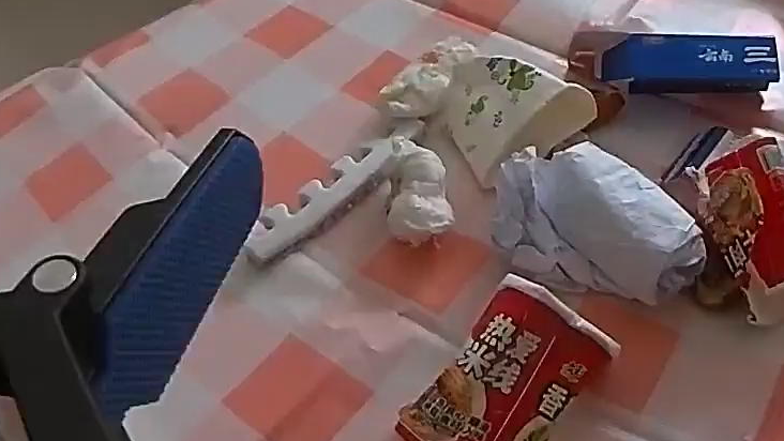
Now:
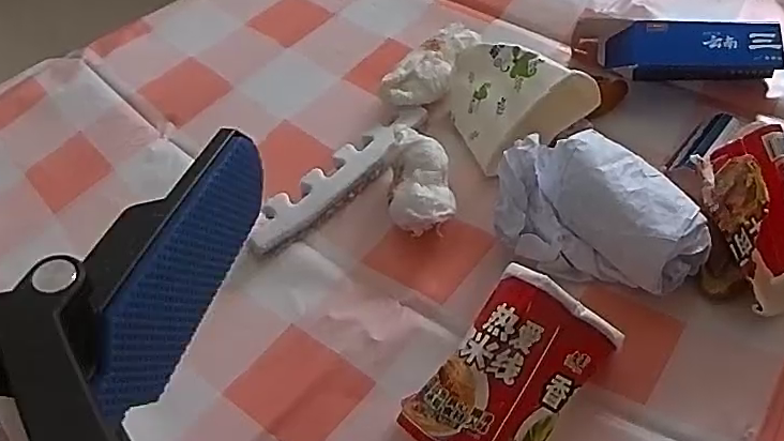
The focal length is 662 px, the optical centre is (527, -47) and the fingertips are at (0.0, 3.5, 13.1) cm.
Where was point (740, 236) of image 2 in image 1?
[735, 247]
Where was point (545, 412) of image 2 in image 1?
[542, 421]
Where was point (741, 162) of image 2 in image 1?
[736, 174]
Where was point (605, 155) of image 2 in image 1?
[601, 168]
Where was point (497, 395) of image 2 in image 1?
[494, 403]
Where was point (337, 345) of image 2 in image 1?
[335, 354]
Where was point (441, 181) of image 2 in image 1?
[439, 192]
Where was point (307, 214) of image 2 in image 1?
[305, 225]
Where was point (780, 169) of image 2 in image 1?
[775, 181]
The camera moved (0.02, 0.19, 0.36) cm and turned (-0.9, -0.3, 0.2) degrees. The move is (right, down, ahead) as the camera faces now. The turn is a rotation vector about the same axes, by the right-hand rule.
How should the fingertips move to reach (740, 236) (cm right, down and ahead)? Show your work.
Same point in image 1: (735, 247)
Lens distortion: too large to triangulate
Depth by eye ~ 30.4 cm
Right of the camera ~ 10.9 cm
Down from the camera ~ 14.4 cm
Offset = (right, down, depth) - fingertips = (10.9, 14.4, 30.4) - (0.0, 3.5, 13.1) = (10.9, 10.9, 17.3) cm
Between the fingers? no
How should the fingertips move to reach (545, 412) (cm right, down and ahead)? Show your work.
Same point in image 1: (542, 421)
Lens distortion: too large to triangulate
Depth by eye ~ 22.3 cm
Right of the camera ~ 0.7 cm
Down from the camera ~ 18.8 cm
Offset = (right, down, depth) - fingertips = (0.7, 18.8, 22.3) - (0.0, 3.5, 13.1) = (0.7, 15.3, 9.2) cm
Between the fingers? no
